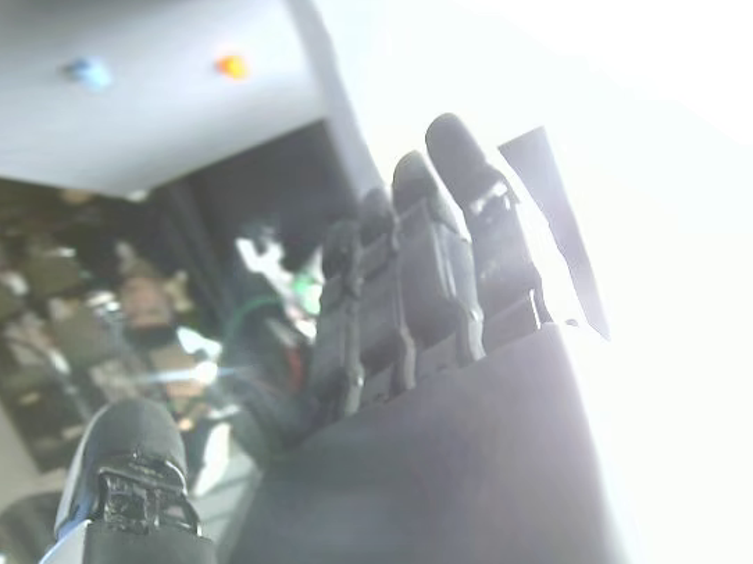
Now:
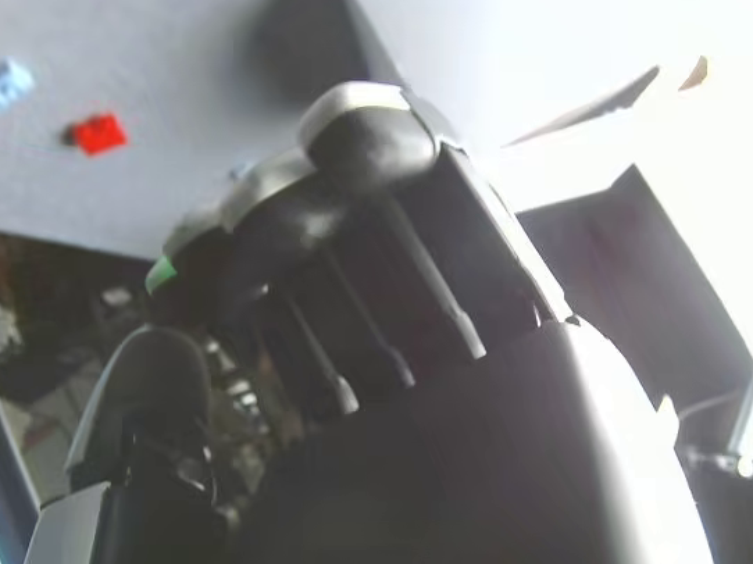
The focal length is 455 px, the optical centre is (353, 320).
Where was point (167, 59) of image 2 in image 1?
out of view
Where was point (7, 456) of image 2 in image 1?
out of view
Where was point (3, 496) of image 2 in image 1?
out of view
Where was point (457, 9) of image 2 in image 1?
out of view
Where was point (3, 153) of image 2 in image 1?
out of view
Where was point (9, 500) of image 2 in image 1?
out of view
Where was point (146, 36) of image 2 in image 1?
out of view
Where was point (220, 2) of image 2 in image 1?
out of view
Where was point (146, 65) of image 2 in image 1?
out of view
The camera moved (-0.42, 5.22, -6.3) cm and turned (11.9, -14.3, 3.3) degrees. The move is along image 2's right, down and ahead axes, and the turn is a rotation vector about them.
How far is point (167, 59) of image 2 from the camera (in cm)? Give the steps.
Match in image 1: out of view, so can't triangulate
Depth ≈ 31.0 cm
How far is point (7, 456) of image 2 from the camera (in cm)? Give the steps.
Match in image 1: out of view, so can't triangulate
Depth ≈ 52.7 cm
